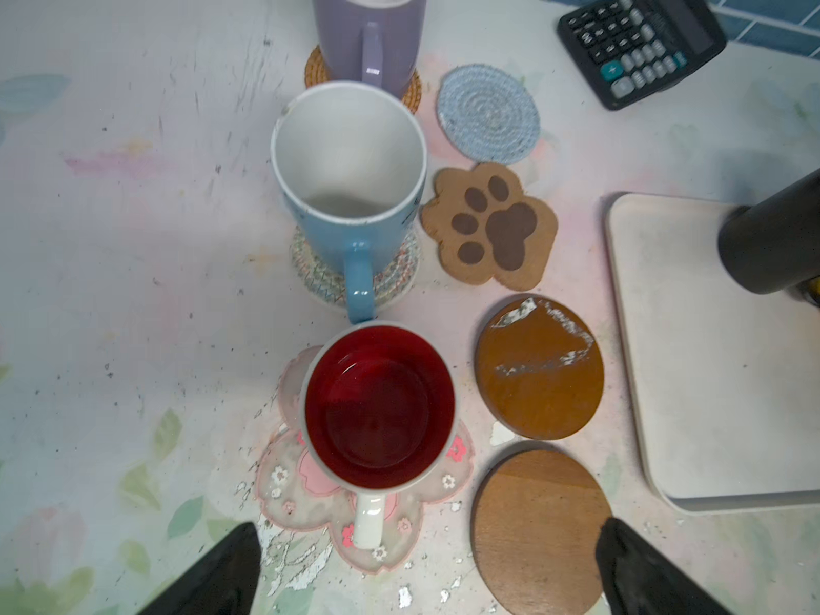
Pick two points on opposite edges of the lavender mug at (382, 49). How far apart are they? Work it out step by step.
True span ≈ 7.7 cm
Edges: (321, 49), (417, 49)
Apparent span = 417 - 321 = 96 px
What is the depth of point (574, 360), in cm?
28.8
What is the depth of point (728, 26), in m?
0.463
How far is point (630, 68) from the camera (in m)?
0.369
